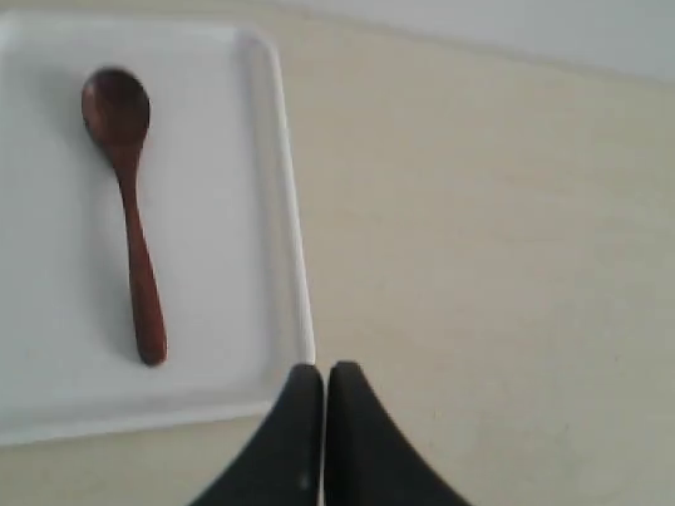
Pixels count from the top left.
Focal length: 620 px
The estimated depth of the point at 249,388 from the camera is 0.352 meters.
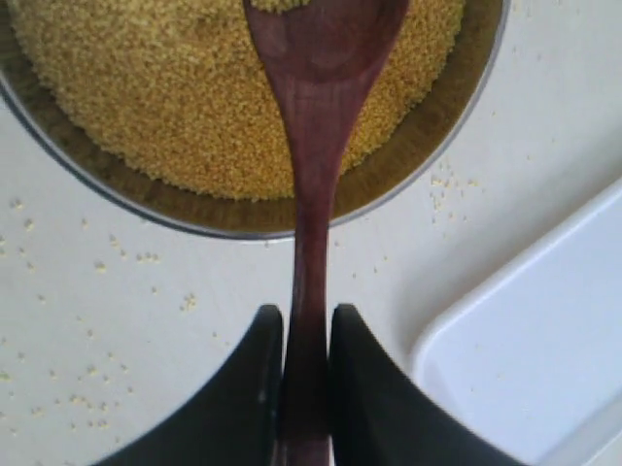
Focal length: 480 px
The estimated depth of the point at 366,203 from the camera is 0.147 meters.
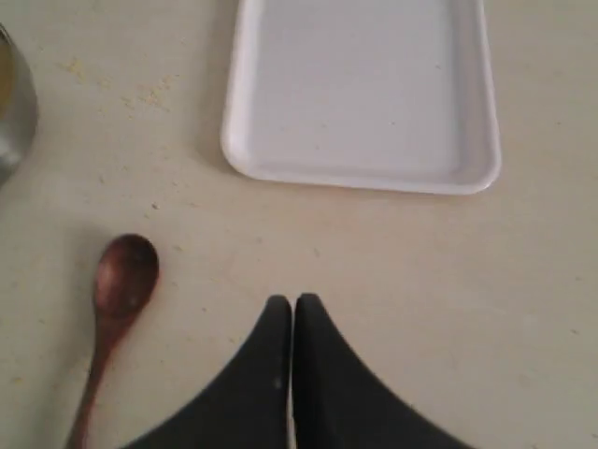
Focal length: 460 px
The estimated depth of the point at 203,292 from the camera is 0.299 meters.
